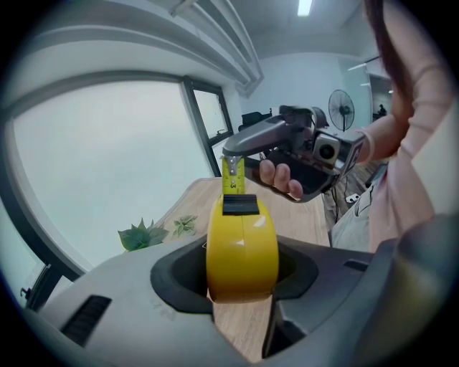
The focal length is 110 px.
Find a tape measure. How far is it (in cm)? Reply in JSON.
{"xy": [233, 181], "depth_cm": 11.2}
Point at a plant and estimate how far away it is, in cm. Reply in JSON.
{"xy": [185, 224], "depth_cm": 32.7}
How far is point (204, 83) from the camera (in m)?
1.18
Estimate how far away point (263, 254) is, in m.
0.06
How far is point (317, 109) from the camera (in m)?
0.11
